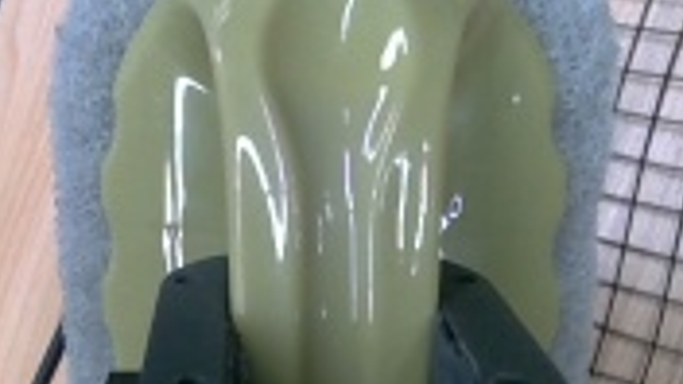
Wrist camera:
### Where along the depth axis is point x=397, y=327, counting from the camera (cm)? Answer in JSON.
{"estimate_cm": 8.8}

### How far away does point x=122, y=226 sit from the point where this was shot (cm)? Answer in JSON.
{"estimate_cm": 11.2}

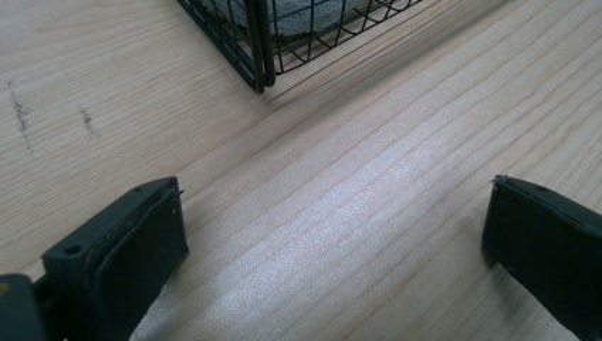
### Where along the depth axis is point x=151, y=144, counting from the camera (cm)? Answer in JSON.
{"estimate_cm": 11.5}

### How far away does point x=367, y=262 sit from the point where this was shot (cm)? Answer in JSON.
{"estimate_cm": 9.5}

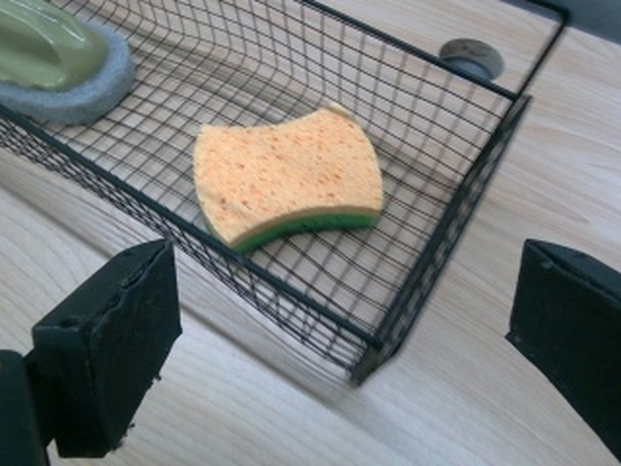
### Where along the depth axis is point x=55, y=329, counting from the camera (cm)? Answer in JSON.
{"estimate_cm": 6.0}

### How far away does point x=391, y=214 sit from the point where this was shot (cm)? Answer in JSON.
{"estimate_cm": 25.0}

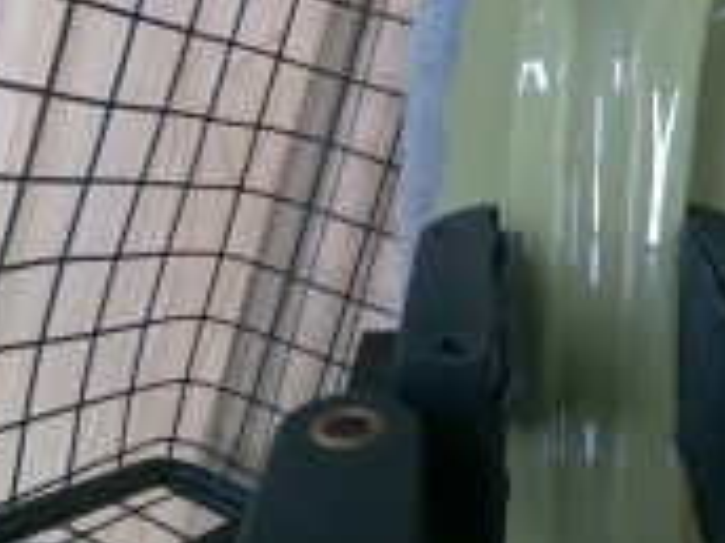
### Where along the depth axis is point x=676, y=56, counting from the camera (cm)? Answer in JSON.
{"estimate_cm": 8.7}

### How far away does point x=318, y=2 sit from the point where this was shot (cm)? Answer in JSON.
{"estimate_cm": 17.9}

